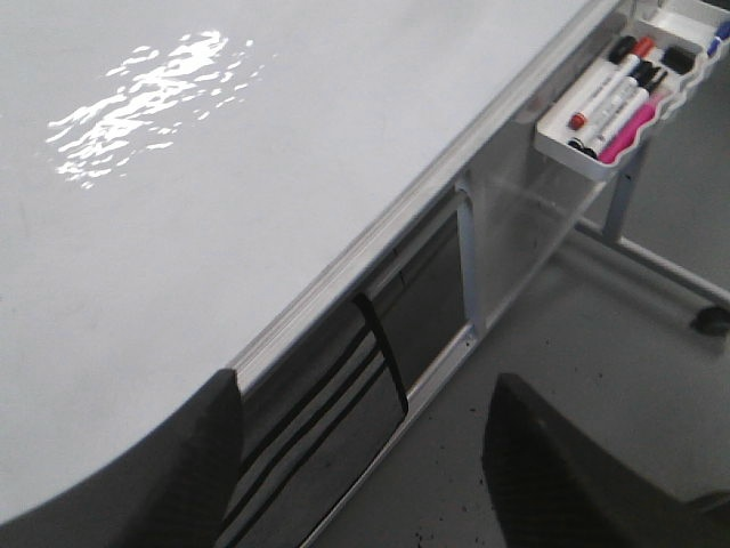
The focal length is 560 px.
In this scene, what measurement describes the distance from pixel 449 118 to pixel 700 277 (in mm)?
944

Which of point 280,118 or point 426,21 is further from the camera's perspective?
point 426,21

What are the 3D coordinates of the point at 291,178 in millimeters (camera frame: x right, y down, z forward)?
(-43, -42, 324)

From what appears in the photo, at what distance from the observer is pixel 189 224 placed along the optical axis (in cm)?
29.8

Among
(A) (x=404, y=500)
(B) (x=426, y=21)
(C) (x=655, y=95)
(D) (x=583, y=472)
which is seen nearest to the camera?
(D) (x=583, y=472)

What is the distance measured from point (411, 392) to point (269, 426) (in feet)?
0.946

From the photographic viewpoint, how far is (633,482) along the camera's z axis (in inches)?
3.01

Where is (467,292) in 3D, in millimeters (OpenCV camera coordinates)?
(119, 49, 659)

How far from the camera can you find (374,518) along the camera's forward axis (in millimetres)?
1024

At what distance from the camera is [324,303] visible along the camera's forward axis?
339 mm

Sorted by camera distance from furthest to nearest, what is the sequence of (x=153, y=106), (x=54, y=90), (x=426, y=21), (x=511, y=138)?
(x=511, y=138) → (x=426, y=21) → (x=153, y=106) → (x=54, y=90)

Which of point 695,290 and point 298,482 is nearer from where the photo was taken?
point 298,482

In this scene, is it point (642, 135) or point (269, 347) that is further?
point (642, 135)

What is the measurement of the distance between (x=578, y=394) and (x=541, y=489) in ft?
3.634

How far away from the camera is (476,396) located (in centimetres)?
112.1

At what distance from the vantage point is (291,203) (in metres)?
0.325

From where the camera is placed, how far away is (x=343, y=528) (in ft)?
3.354

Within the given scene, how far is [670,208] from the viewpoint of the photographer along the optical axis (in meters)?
1.278

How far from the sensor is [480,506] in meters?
1.007

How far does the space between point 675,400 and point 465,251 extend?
725 millimetres

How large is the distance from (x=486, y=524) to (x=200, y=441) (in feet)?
3.396

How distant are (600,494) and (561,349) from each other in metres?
1.153

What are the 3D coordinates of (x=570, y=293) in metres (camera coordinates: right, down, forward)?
(0.441, 0.092, 1.214)
